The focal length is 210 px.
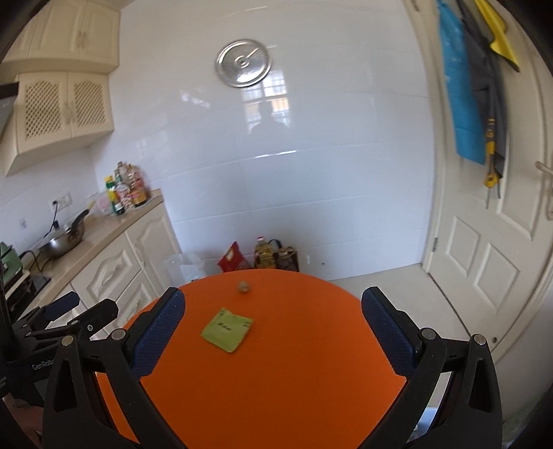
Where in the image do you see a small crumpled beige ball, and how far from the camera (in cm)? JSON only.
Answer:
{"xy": [244, 287], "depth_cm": 46.1}

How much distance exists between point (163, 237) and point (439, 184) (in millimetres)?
1808

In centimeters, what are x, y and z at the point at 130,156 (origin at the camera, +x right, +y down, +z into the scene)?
(-94.7, -47.9, 114.8)

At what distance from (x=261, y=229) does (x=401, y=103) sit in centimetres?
118.9

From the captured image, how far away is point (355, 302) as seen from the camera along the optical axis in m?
0.384

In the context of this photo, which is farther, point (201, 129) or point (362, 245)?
point (362, 245)

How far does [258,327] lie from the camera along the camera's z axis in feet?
1.216

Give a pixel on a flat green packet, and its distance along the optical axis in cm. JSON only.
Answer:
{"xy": [226, 330], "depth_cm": 36.0}

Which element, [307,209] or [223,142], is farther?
[307,209]

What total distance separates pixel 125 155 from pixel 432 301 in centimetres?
227.7

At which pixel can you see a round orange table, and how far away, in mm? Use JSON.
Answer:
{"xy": [294, 380], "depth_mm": 264}

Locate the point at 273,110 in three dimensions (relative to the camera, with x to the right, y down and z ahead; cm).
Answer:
(1.3, -63.2, 102.0)

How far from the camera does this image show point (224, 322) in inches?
14.81

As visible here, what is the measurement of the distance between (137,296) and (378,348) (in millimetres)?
1102

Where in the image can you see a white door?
[491,259]

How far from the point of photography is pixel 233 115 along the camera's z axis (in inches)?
40.93

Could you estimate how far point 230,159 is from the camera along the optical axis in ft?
3.785

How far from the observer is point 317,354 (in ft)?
0.984

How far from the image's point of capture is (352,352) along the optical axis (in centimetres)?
28.8

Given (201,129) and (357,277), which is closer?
(201,129)

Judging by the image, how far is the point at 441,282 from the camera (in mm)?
1080
